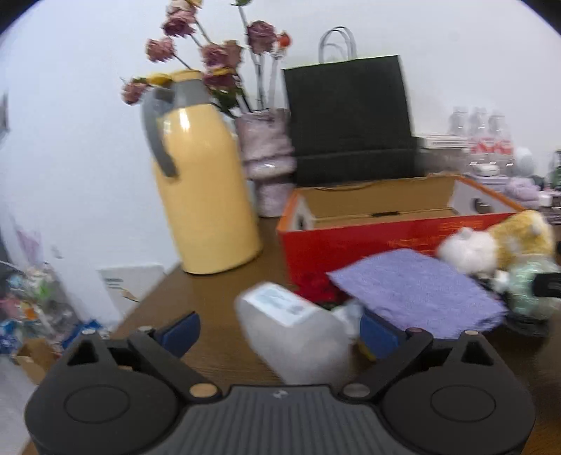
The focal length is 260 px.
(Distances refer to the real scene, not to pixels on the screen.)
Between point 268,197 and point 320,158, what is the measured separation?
143mm

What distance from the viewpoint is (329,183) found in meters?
0.522

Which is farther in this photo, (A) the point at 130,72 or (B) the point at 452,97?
(A) the point at 130,72

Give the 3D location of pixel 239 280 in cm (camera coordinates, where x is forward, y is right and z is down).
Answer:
(35.2, -5.7, 3.8)

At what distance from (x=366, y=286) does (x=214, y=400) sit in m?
0.167

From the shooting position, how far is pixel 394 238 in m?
0.257

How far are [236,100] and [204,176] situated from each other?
25.7 centimetres

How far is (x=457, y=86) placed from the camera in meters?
0.431

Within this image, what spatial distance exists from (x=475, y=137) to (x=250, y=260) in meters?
0.590

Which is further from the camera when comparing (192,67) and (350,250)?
(192,67)

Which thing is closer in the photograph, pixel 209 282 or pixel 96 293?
pixel 209 282

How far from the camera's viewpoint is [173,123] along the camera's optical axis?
0.302m

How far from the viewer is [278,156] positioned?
516 millimetres

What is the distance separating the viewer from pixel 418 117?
1.646 feet

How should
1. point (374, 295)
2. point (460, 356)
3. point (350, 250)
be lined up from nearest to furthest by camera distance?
point (460, 356), point (374, 295), point (350, 250)

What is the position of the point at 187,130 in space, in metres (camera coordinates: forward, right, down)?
(0.307, -0.128, -0.165)

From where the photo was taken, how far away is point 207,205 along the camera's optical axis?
13.59 inches

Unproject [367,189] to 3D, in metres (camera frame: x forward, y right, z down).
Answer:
(0.453, 0.158, -0.117)

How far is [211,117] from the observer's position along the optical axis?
0.329 meters

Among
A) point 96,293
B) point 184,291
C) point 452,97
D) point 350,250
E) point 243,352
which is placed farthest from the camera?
point 96,293

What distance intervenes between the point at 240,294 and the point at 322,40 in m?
0.592

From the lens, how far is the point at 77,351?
0.066 metres

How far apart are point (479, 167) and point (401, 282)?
1.515 feet
